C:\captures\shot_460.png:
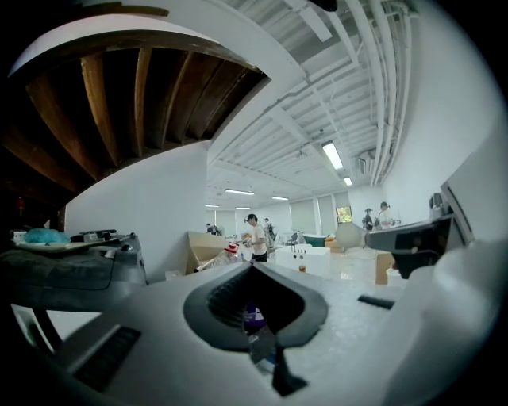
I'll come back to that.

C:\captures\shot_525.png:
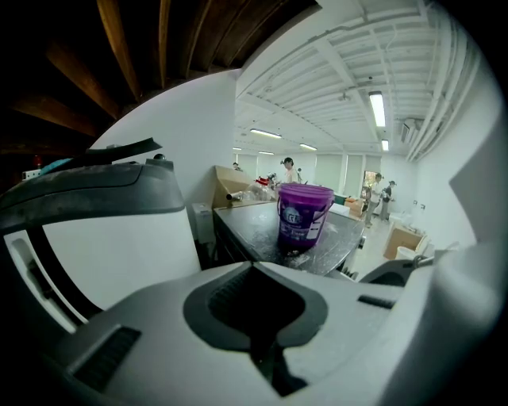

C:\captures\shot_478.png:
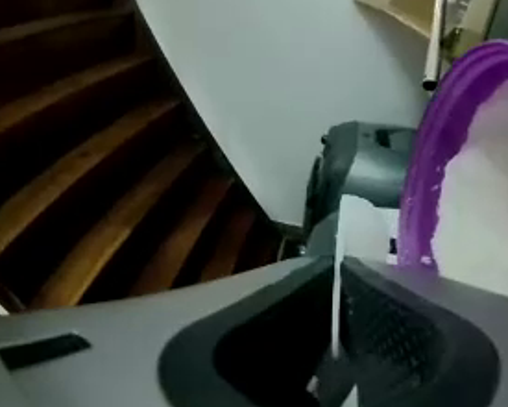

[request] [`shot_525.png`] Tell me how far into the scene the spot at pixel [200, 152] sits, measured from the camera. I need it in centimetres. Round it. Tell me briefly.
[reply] That's 127 cm.
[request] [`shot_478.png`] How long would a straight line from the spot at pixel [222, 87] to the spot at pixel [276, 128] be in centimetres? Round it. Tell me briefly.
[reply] Around 37 cm.
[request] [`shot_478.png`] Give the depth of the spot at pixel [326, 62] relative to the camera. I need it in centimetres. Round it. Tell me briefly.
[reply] 121 cm.
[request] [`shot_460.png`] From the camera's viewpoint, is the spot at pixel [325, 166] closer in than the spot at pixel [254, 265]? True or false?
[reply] false
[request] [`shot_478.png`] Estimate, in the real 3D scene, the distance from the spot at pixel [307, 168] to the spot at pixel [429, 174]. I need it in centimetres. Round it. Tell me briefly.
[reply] Looks like 146 cm.
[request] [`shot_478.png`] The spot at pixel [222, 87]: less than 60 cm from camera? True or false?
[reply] false
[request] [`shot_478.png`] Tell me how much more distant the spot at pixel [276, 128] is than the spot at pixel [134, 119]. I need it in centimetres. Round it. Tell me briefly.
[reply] 22 cm, approximately.
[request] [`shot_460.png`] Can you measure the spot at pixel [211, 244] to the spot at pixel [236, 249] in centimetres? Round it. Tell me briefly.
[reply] Around 57 cm.
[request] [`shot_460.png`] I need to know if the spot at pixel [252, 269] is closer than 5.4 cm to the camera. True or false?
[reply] false
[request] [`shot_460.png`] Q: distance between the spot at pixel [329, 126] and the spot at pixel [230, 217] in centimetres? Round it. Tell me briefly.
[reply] Straight line: 532 cm.
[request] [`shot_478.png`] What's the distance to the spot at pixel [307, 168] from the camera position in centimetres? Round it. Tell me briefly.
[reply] The spot at pixel [307, 168] sits about 162 cm away.
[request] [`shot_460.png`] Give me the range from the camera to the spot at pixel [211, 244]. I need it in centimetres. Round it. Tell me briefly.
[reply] Depth: 140 cm.
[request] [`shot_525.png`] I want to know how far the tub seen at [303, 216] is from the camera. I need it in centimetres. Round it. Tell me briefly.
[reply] The camera is 29 cm from the tub seen at [303, 216].
